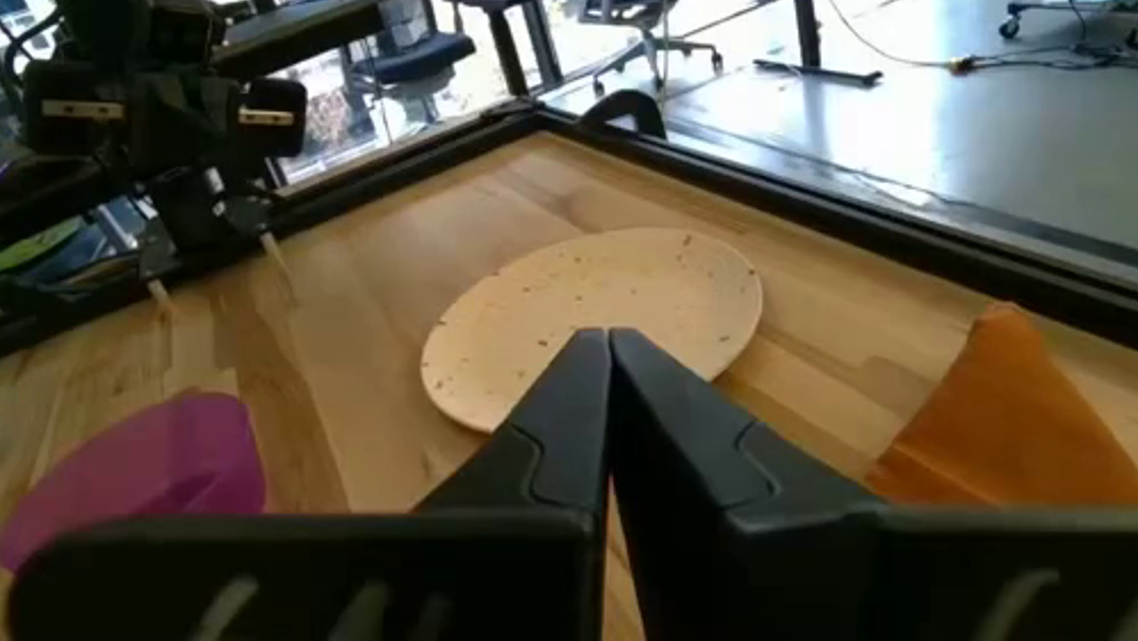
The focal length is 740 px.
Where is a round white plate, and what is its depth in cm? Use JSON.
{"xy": [653, 279], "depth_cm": 48.8}
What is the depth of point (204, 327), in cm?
63.2
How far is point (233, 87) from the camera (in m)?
0.564
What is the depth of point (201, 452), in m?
0.430
